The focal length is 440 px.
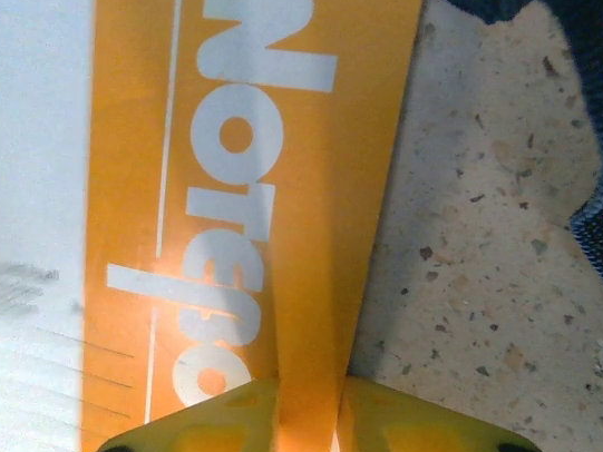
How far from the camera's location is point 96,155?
0.090 m

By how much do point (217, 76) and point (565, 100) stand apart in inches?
2.39

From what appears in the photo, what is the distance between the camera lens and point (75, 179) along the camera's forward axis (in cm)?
9.3

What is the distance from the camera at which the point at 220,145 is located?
8.4cm

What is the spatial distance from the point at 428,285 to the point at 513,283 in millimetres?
15

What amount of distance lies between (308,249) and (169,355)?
4.1 cm

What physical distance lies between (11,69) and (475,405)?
0.118m

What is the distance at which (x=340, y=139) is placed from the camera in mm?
79

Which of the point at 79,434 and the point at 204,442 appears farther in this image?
the point at 79,434

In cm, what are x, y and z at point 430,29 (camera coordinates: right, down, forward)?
(2.2, -3.4, 7.5)

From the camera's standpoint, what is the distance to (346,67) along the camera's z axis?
77mm

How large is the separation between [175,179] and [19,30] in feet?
0.147

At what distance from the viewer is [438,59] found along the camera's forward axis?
0.247 ft

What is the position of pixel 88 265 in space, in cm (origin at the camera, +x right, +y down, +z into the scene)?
(-4.7, 0.9, 9.6)

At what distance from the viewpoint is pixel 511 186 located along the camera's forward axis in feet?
0.251

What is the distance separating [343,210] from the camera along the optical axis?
82 mm

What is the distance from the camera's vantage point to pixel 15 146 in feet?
0.313

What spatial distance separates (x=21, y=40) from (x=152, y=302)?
0.060 m

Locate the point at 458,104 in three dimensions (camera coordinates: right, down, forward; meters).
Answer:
(0.027, -0.021, 0.076)

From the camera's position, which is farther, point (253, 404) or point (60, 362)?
point (60, 362)
